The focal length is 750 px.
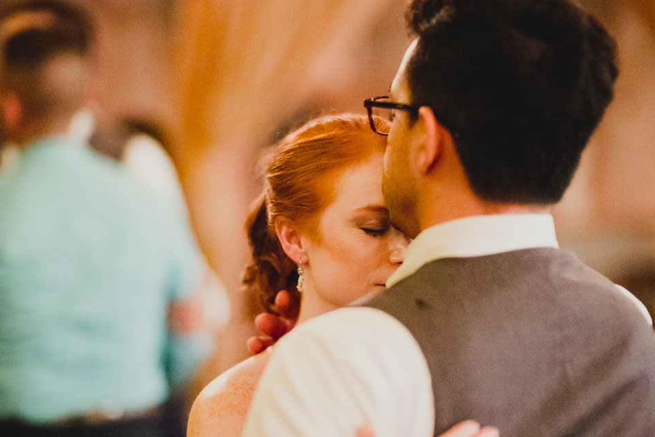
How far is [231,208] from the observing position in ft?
12.2

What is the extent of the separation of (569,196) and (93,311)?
3861 millimetres

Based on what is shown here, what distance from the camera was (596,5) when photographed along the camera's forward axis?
5.29m

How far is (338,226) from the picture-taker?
4.36 feet

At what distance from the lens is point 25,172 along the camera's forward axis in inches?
84.9

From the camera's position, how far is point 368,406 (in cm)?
85

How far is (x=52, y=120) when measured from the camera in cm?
220

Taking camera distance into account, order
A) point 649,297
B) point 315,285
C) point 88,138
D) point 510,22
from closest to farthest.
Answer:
point 510,22 < point 315,285 < point 88,138 < point 649,297

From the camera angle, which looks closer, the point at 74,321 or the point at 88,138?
the point at 74,321

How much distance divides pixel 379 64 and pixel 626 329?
13.8ft

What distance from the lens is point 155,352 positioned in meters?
2.40

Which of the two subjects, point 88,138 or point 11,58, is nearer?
point 11,58

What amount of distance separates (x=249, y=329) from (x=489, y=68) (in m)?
3.33

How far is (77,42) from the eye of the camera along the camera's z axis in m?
2.25

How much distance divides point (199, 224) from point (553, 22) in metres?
2.89

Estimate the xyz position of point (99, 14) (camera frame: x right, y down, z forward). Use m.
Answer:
(-1.44, -1.29, 4.65)

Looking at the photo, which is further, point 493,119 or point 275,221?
point 275,221

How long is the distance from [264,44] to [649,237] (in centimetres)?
335

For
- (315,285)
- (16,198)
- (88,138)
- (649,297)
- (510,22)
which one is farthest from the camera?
(649,297)

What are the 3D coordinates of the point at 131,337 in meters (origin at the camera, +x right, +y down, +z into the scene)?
(-0.61, 0.37, 2.27)

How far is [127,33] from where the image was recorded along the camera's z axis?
15.3 ft

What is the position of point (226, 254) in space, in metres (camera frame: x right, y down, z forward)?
(-0.51, 0.18, 3.71)

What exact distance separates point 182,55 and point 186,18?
17 centimetres
